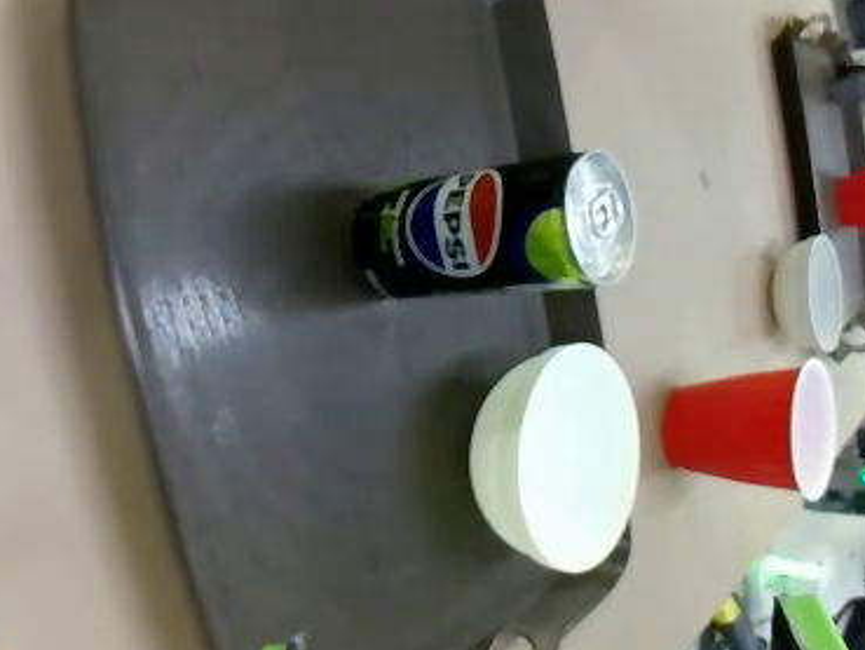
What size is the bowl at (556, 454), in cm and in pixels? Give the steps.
True size ≈ 10.6 cm
Opposite edges: (555, 348), (555, 571)
Apparent size = 571 − 348 = 223 px
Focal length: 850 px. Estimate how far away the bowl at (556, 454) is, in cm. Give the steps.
Distance from the camera = focal length × true size / apparent size = 850 × 10.6 / 223 = 40.4 cm
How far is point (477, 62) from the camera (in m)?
0.449
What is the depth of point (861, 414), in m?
1.060
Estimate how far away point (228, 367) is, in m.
0.314
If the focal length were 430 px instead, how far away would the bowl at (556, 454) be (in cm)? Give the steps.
Distance from the camera = focal length × true size / apparent size = 430 × 10.6 / 223 = 20.4 cm
